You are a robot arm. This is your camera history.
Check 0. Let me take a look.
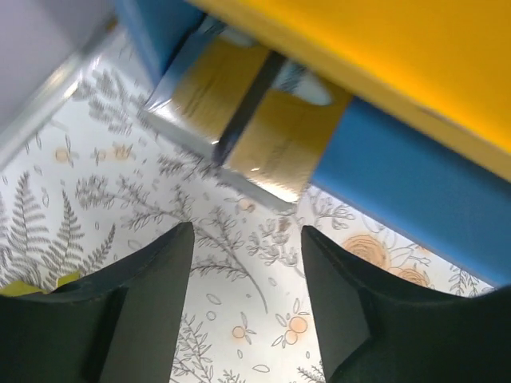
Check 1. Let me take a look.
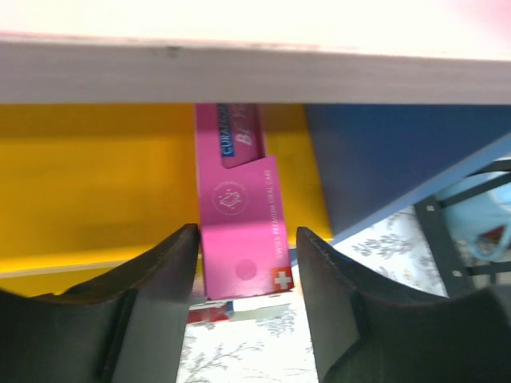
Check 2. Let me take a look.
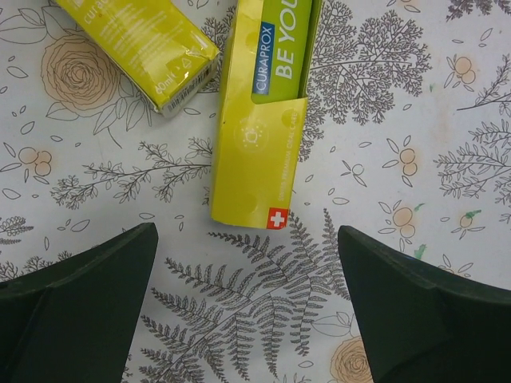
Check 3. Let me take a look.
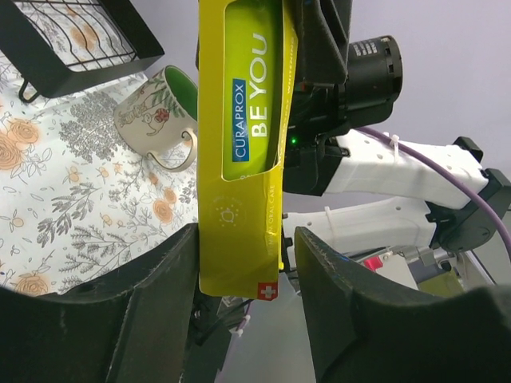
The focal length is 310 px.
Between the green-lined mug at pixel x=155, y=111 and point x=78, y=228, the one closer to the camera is point x=78, y=228.
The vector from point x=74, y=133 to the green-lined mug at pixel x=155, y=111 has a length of 0.11 m.
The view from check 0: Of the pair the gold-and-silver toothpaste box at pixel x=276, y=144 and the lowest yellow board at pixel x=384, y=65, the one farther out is the gold-and-silver toothpaste box.
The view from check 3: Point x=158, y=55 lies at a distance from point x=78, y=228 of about 0.35 m.
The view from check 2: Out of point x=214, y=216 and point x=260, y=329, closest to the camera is point x=214, y=216.
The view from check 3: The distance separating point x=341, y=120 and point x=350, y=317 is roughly 0.24 m.
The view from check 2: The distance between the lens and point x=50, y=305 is 0.07 m.
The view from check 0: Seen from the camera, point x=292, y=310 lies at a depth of 0.22 m.
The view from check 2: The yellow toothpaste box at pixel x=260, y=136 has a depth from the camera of 0.14 m.
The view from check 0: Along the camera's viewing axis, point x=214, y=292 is 0.22 m out.
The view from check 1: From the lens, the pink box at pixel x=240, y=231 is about 0.13 m away.
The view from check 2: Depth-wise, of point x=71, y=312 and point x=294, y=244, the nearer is point x=71, y=312.
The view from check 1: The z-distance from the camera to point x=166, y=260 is 0.10 m.
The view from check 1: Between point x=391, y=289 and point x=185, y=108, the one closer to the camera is point x=391, y=289.
